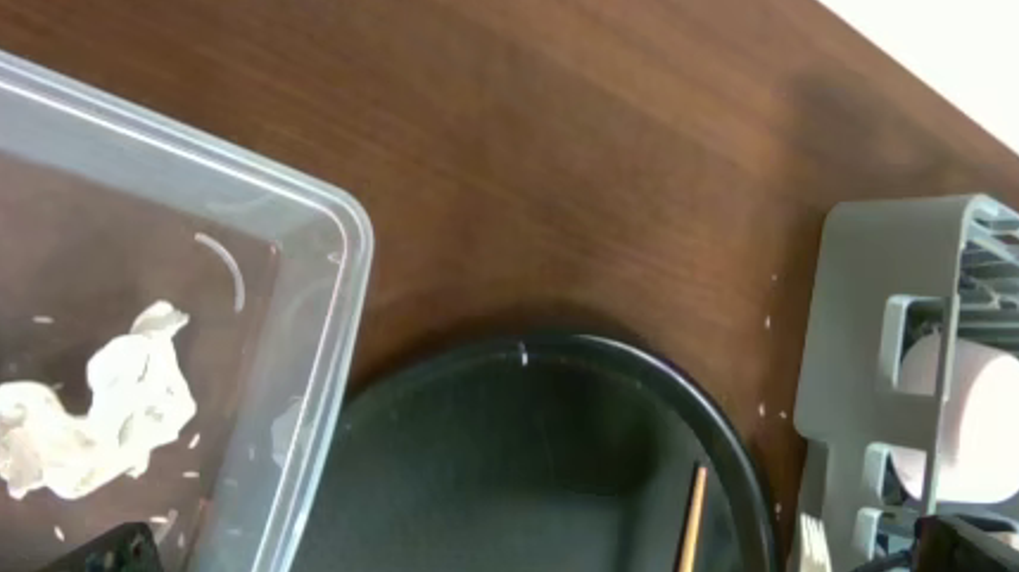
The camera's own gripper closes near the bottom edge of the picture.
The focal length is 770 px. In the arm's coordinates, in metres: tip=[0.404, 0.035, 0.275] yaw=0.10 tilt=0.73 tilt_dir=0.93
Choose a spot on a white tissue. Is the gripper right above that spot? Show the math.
White tissue: at (58, 452)
Spot straight below the gripper: (208, 393)
Offset right in the image ~ -0.056 m
Offset up in the image ~ -0.019 m
Image right, in the arm's axes = (cos(yaw), sin(yaw)) = (cos(0.10), sin(0.10)) = (0.995, 0.100)
Image up, in the arm's axes = (-sin(yaw), cos(yaw)) = (-0.100, 0.995)
Move = offset right * image right + offset up * image up = -0.056 * (0.995, 0.100) + (-0.019) * (-0.100, 0.995) = (-0.054, -0.025) m
Target = tip + move = (0.404, 0.035) + (-0.054, -0.025) = (0.350, 0.010) m
Length of the move = sqrt((-0.054)**2 + (-0.025)**2) = 0.060 m
Lined up (within 0.02 m)? 0.060 >= 0.02, so no
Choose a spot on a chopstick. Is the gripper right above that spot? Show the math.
Chopstick: at (697, 487)
Spot straight below the gripper: (208, 393)
Offset right in the image ~ 0.288 m
Offset up in the image ~ -0.069 m
Image right, in the arm's axes = (cos(yaw), sin(yaw)) = (cos(0.10), sin(0.10)) = (0.995, 0.100)
Image up, in the arm's axes = (-sin(yaw), cos(yaw)) = (-0.100, 0.995)
Move = offset right * image right + offset up * image up = 0.288 * (0.995, 0.100) + (-0.069) * (-0.100, 0.995) = (0.293, -0.040) m
Target = tip + move = (0.404, 0.035) + (0.293, -0.040) = (0.697, -0.005) m
Length of the move = sqrt(0.293**2 + (-0.040)**2) = 0.296 m
Lined up (within 0.02 m)? 0.296 >= 0.02, so no
